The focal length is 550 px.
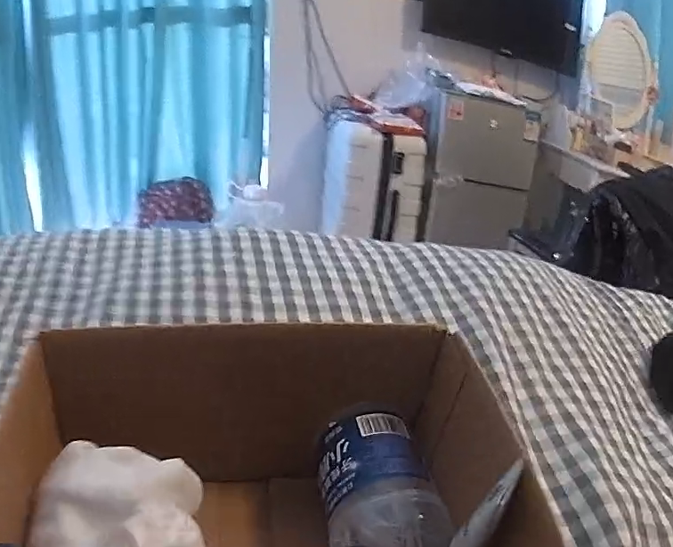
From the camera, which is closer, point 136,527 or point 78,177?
point 136,527

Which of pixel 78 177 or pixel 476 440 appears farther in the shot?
pixel 78 177

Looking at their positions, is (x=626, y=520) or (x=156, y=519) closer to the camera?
(x=156, y=519)

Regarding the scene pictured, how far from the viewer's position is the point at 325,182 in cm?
212.3

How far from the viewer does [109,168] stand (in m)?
2.101

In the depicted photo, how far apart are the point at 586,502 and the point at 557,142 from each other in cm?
206.7

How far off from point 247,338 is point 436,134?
66.92 inches

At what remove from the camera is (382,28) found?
200.9cm

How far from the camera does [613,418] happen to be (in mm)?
390

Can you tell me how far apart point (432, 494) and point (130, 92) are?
2121mm

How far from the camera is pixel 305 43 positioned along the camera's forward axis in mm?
2000

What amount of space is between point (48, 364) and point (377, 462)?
0.566 ft

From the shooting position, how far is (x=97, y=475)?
0.194 meters

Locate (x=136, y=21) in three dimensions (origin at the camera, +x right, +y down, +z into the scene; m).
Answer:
(-0.689, -1.033, 1.916)

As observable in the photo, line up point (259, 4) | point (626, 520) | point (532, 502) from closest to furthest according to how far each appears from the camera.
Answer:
1. point (532, 502)
2. point (626, 520)
3. point (259, 4)

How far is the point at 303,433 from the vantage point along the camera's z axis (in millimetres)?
296

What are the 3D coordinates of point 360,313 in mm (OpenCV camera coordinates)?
(20, 32, 462)

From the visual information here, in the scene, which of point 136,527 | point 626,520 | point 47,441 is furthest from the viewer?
point 626,520

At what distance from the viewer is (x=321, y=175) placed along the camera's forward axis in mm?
2196

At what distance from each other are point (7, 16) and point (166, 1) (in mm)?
601

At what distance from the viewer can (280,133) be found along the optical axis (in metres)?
2.117

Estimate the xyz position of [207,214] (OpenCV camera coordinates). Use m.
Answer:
(-0.498, -0.242, 2.147)

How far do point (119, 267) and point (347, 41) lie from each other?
1.804 metres
